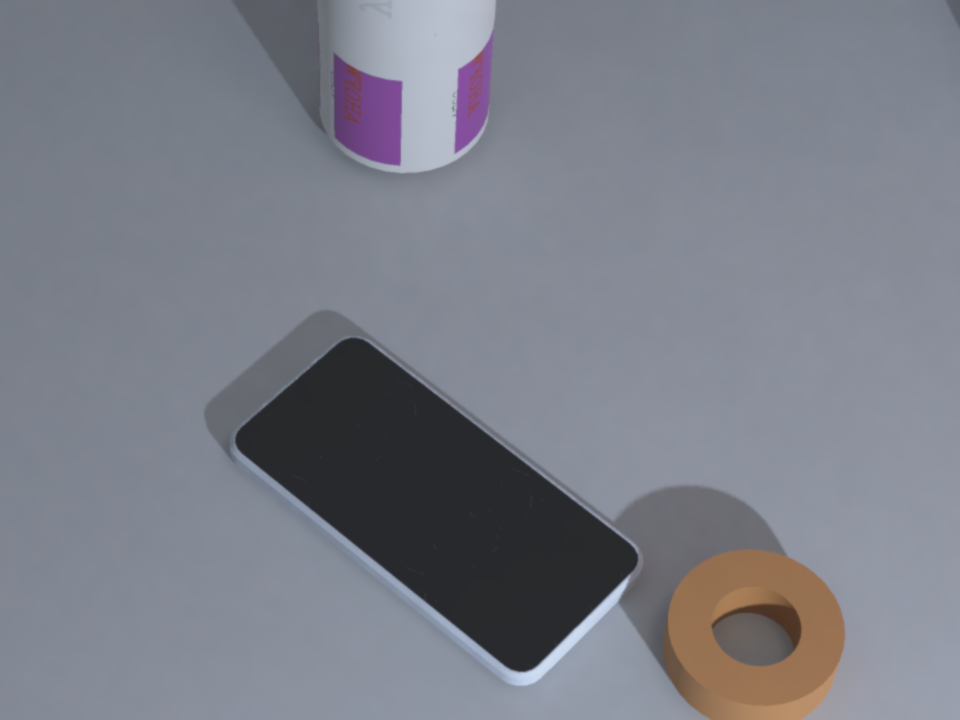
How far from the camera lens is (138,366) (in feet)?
3.342

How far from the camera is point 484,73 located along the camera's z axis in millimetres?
1050

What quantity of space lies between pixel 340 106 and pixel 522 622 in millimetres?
229

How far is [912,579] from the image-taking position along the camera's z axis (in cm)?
97.8

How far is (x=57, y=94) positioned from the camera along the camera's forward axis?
43.06 inches

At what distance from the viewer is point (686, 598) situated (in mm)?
948

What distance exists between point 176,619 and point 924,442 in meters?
0.290

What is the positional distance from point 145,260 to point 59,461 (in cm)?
9.8

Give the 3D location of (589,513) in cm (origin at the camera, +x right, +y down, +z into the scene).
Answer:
(4.0, 5.6, 97.9)

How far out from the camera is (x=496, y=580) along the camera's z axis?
96.2 cm

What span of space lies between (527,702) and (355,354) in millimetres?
157

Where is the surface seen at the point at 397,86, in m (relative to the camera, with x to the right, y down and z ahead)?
(-0.032, -0.105, 1.026)

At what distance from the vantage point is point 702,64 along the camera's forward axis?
111.6cm

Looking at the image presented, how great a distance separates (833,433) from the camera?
3.324 ft

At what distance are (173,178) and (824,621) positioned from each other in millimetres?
322

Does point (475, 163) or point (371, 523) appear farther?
point (475, 163)

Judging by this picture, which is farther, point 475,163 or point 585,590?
point 475,163

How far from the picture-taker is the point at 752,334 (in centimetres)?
103.8

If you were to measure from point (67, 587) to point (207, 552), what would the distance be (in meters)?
0.052

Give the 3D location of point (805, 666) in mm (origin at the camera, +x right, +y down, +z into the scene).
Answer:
(114, 107, 934)
